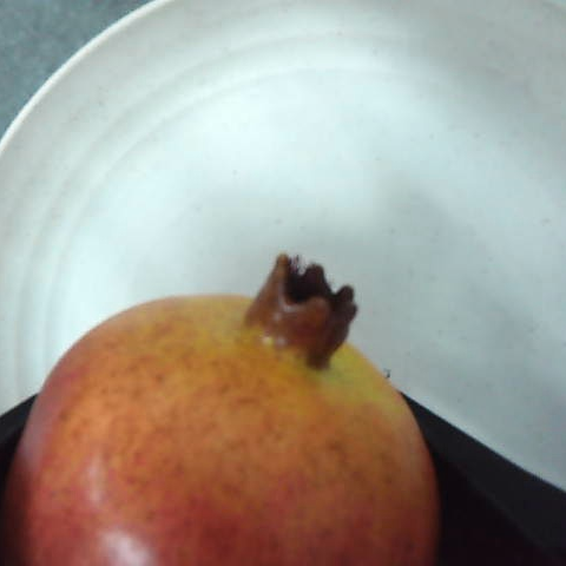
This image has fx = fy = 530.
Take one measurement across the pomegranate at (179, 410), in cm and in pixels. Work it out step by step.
Physical span ≈ 6.0 cm
Edge pixels: (32, 410), (409, 410)
Apparent span = 409 - 32 = 377 px
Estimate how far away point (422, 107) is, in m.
0.136
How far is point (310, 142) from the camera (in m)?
0.145
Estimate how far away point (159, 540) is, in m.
0.063
